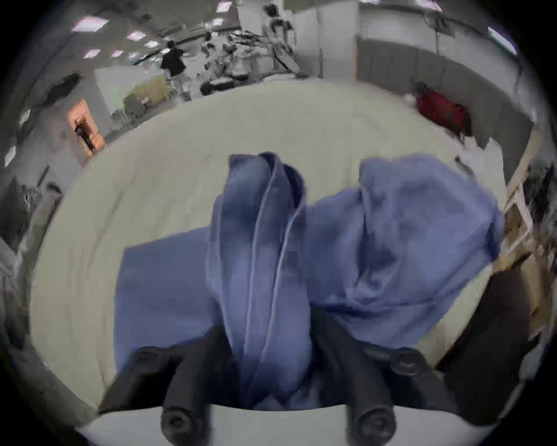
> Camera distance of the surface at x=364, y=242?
About 5.2 in
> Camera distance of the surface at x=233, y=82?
About 97.8 in
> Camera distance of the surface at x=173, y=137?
About 12.7 in
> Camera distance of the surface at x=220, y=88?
About 96.8 in
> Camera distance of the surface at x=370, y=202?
About 5.6 in
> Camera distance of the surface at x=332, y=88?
About 20.5 in
